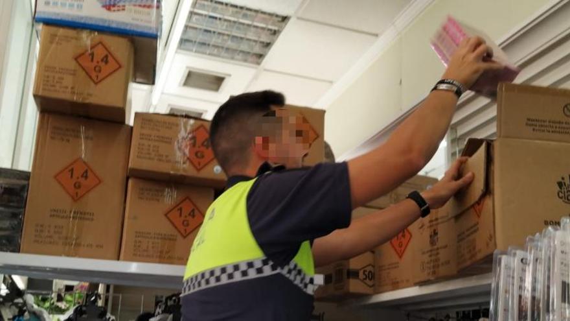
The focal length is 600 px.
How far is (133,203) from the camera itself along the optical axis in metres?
1.89

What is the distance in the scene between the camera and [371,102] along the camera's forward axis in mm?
3594

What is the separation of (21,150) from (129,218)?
93cm

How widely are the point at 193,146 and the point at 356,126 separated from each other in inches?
78.8

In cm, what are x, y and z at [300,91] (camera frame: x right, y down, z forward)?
(11, -47, 414)

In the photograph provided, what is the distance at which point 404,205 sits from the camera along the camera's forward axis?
151cm

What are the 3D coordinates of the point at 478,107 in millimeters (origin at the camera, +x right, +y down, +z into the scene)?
(799, -216, 2469)

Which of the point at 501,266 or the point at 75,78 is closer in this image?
the point at 501,266

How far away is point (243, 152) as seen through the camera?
4.40 feet

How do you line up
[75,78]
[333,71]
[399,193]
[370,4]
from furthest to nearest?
[333,71] > [370,4] > [399,193] > [75,78]

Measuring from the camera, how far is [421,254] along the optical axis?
66.2 inches

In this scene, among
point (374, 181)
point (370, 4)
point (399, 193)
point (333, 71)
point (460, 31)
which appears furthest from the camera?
point (333, 71)

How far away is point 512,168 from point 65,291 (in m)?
2.51

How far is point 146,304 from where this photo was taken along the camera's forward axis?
2.84 metres

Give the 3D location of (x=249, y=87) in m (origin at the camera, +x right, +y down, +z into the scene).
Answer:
(-0.24, -0.50, 4.09)

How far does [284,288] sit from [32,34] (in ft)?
6.05

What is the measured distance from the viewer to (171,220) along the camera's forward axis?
1.93 metres

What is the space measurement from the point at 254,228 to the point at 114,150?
0.92 m

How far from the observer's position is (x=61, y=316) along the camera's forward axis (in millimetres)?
2816

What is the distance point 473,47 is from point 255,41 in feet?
7.75

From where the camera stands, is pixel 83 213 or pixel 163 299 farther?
pixel 163 299

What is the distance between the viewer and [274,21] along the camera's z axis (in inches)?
129

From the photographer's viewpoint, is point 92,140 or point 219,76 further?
point 219,76
